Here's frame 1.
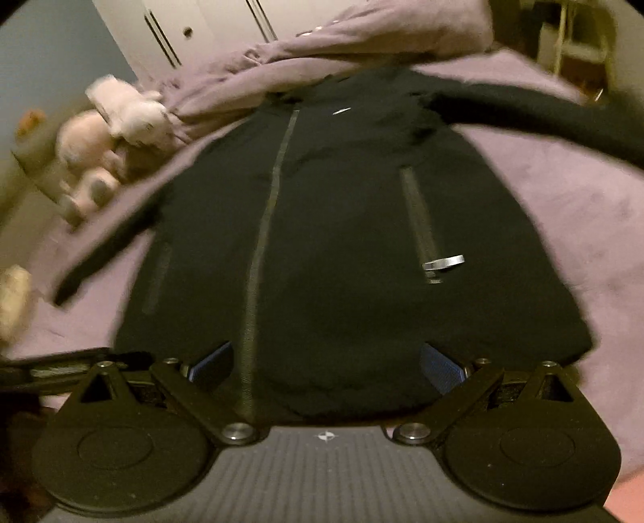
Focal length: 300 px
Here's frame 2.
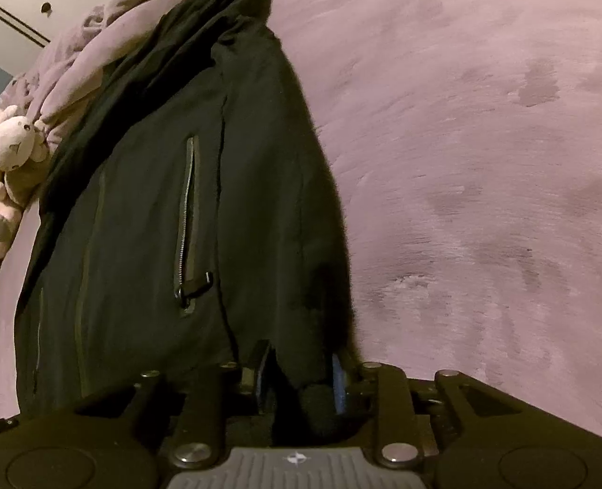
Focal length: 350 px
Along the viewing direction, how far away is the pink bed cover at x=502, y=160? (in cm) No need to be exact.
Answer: 14 cm.
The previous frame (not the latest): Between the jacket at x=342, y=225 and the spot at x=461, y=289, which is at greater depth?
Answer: The jacket at x=342, y=225.
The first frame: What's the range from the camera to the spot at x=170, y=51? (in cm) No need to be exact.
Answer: 166 cm.
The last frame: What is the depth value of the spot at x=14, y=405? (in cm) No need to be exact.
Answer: 41 cm.
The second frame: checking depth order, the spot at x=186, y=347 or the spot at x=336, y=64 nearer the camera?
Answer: The spot at x=186, y=347.
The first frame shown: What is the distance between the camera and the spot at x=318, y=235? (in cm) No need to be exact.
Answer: 31 cm.
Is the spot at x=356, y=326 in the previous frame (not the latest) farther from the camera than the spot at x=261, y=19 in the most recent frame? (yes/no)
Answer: No.
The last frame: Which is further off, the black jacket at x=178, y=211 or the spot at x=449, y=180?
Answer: The black jacket at x=178, y=211.
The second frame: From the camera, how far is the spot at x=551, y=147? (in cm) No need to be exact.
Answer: 13 cm.
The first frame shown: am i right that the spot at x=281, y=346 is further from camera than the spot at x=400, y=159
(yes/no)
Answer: No.
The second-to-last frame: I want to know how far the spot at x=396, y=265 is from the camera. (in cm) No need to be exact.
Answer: 26 cm.
